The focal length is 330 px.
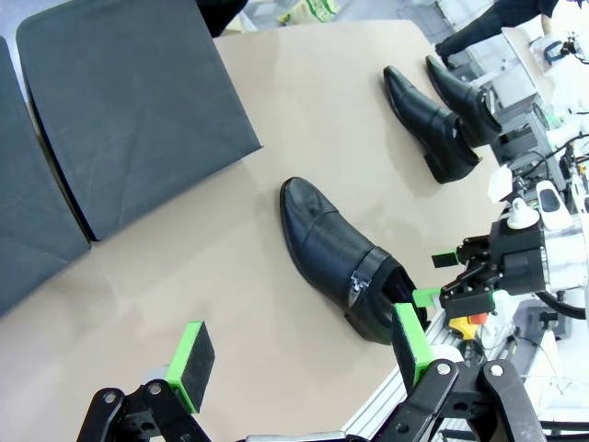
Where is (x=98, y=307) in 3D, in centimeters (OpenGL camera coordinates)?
(-21.5, -8.8, -31.0)

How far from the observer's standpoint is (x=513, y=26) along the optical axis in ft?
5.962

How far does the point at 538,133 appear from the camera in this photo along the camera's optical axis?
1.920 m

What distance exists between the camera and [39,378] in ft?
0.835

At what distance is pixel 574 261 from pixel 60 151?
1.741 feet

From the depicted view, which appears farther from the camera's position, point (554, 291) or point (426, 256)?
point (426, 256)

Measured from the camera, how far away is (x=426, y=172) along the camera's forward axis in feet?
2.110

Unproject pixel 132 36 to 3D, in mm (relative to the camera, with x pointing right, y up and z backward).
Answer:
(-175, 202, -285)

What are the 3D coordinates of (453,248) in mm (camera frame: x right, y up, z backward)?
(323, -45, -639)

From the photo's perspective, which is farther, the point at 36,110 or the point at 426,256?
the point at 426,256

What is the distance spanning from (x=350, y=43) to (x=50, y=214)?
62.1cm

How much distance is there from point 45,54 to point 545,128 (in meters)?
2.821

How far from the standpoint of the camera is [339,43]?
599 mm

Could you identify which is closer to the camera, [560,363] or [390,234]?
[390,234]

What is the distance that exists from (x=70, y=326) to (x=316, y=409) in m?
0.329

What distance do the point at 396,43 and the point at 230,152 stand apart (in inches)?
23.61

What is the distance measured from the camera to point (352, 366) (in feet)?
1.494

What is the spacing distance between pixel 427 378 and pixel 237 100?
0.357m

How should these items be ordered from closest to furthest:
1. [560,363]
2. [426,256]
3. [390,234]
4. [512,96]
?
[390,234] → [426,256] → [560,363] → [512,96]

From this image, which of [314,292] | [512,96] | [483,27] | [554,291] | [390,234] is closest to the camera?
[554,291]

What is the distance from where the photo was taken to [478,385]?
8.5 centimetres

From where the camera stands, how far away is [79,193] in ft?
0.863

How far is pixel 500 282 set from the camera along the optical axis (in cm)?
32.9
